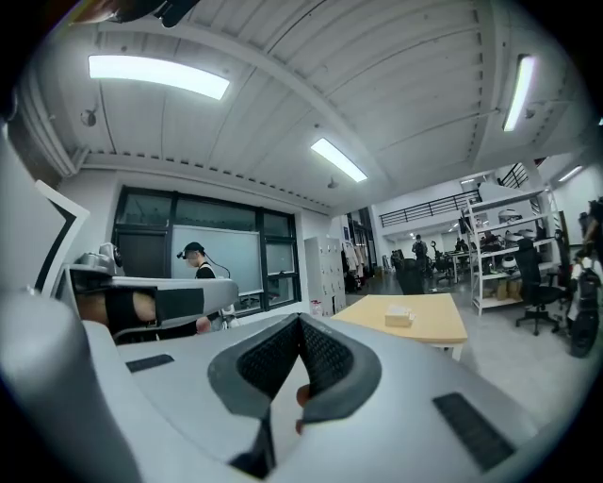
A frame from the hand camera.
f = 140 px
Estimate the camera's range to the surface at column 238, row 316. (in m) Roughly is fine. Approx. 2.2 metres.
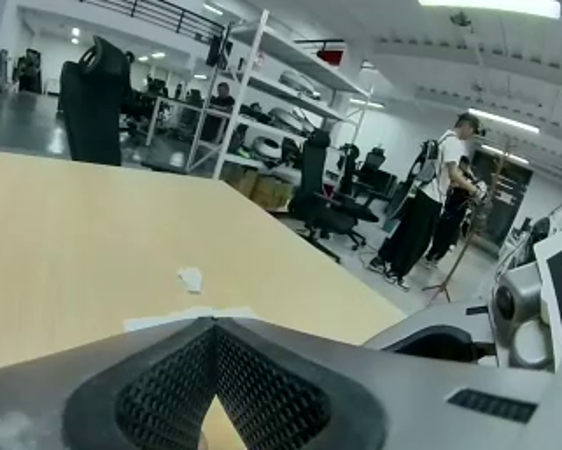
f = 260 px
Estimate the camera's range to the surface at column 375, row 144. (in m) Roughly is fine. Approx. 6.1 metres.
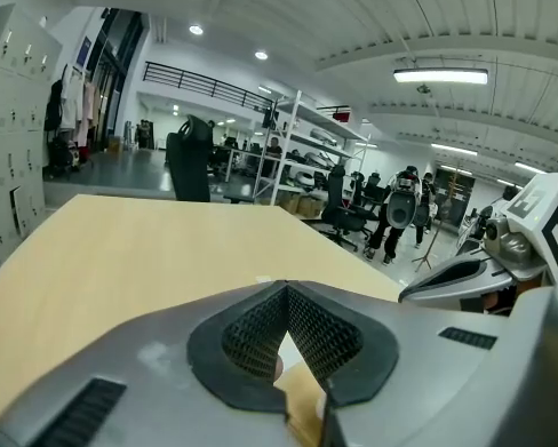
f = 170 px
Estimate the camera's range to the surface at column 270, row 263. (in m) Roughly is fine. Approx. 0.5 metres.
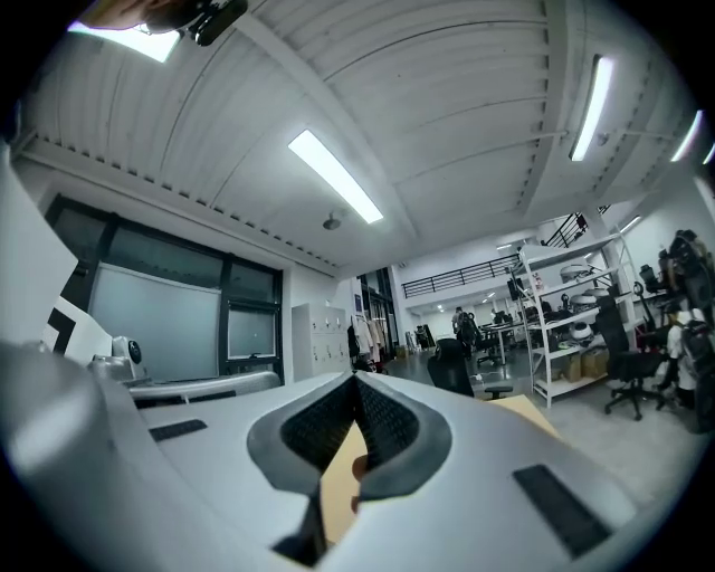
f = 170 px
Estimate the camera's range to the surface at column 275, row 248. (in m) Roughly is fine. Approx. 2.3 metres.
